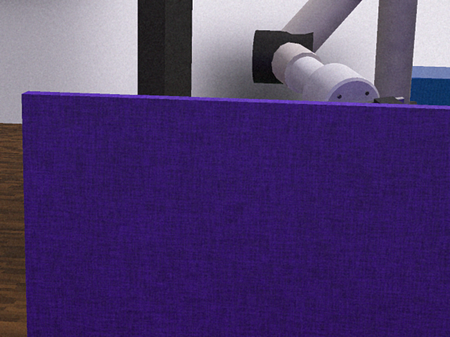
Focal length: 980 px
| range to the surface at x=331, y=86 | 110 centimetres |
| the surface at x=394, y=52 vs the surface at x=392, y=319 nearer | the surface at x=392, y=319 |
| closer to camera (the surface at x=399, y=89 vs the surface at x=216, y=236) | the surface at x=216, y=236 |
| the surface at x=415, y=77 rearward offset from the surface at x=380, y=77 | 303 centimetres |
